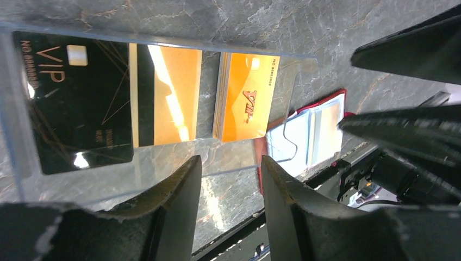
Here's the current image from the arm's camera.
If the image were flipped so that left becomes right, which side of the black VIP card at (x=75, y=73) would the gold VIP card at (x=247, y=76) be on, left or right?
left
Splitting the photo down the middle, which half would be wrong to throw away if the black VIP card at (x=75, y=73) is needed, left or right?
left
